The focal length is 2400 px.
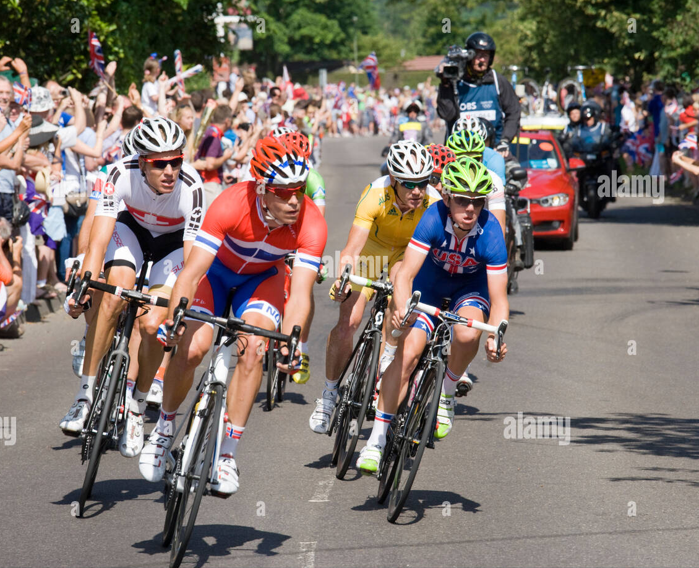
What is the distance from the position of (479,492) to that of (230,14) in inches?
2193

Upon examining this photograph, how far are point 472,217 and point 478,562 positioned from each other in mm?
2955

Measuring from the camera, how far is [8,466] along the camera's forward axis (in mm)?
15725

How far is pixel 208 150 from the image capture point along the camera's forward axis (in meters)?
31.0

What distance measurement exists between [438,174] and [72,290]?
5.15 m

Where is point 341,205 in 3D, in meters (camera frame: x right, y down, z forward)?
(-0.17, -1.74, 53.60)

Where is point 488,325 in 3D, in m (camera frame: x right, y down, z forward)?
(0.77, 0.23, 13.19)

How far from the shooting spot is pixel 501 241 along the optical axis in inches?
573

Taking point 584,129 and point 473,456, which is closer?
point 473,456

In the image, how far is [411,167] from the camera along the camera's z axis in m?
16.3

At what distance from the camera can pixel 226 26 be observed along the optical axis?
65.0 meters

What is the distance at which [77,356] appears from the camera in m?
17.4

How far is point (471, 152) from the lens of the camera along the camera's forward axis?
1747 centimetres

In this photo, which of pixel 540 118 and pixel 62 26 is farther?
pixel 540 118

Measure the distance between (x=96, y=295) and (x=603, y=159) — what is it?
33.9 m

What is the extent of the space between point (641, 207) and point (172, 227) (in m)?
40.8

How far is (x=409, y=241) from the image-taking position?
14.8m

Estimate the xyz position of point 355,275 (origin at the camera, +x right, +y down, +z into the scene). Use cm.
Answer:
(4, -6, 1644)

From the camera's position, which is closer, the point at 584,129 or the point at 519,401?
the point at 519,401

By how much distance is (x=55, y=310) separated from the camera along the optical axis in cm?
3035

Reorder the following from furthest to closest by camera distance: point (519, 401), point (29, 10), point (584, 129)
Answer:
point (584, 129) → point (29, 10) → point (519, 401)

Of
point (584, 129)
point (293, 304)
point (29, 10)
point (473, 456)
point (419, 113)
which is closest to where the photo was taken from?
point (293, 304)

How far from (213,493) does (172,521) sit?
0.33 m
